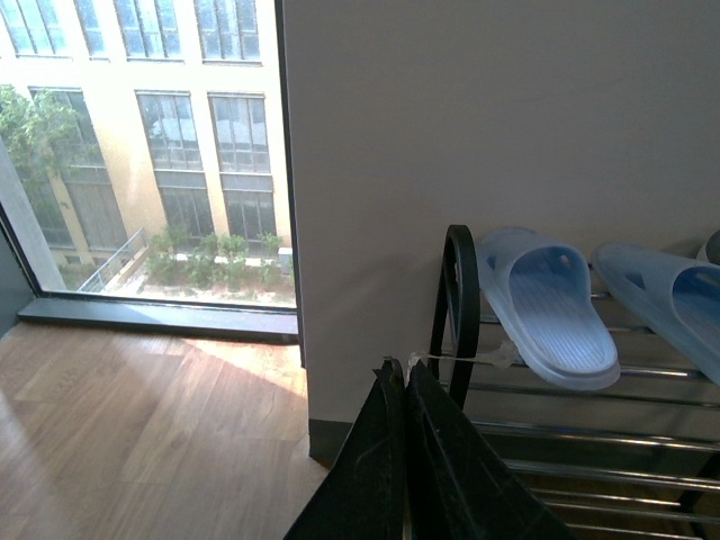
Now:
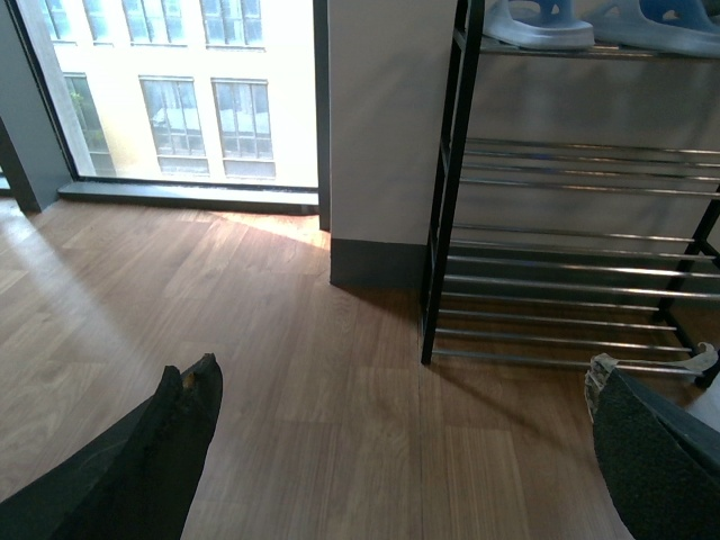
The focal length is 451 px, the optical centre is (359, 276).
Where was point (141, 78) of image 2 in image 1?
[137, 92]
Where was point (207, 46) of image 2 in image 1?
[204, 61]
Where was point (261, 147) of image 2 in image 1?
[258, 160]
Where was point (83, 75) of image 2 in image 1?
[79, 90]
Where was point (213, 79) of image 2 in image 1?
[209, 93]
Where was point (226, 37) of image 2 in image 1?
[223, 52]
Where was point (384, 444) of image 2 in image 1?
hidden
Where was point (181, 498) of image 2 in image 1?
on the gripper
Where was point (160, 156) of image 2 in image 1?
[156, 170]
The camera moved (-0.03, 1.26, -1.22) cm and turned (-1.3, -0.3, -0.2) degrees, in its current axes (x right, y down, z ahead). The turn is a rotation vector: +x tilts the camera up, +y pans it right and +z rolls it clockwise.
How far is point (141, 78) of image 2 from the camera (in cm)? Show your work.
Match in image 1: (137, 92)
Lens distortion: small
Without the rotation = (137, 92) rotated by (1.3, 0.3, 0.2) degrees = (138, 80)
Shift in x = 138 - 141 = -3 px, too small to triangulate
Depth ≈ 135.0 cm
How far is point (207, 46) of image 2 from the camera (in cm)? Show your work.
Match in image 1: (204, 61)
Lens distortion: small
Without the rotation = (204, 61) rotated by (1.3, 0.3, 0.2) degrees = (206, 48)
Shift in y = 48 - 46 = 2 px, too small to triangulate
Depth ≈ 129.3 cm
